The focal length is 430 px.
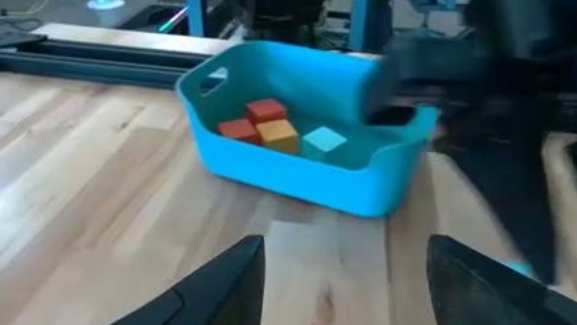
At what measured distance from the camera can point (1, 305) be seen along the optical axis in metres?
0.269

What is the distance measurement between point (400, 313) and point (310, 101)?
0.801ft

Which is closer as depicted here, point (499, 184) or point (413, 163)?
point (499, 184)

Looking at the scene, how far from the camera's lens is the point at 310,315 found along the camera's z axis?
0.868ft

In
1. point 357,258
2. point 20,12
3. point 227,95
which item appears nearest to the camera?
point 357,258

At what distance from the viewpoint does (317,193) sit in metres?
0.334

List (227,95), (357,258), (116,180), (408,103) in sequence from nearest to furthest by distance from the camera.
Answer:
(408,103) → (357,258) → (116,180) → (227,95)

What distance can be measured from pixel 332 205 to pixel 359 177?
0.043 metres

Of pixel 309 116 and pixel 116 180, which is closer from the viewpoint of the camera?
pixel 116 180

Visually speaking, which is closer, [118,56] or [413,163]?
[413,163]

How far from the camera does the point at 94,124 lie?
1.496 feet

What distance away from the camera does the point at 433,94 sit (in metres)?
0.166

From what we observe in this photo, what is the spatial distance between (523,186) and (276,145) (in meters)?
0.235

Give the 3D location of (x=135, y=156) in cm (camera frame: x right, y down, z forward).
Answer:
(-14.2, -0.5, 40.9)

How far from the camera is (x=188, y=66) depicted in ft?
1.797

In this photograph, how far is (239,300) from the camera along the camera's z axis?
77 mm

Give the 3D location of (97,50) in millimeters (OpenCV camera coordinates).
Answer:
(-248, -145, 576)

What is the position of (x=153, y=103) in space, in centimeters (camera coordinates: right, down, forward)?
(-15.3, -6.6, 50.0)

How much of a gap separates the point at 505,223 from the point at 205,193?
0.809ft

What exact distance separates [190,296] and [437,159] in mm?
382

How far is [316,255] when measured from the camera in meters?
0.307

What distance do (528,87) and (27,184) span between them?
37.9 cm

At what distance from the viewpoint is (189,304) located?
68mm
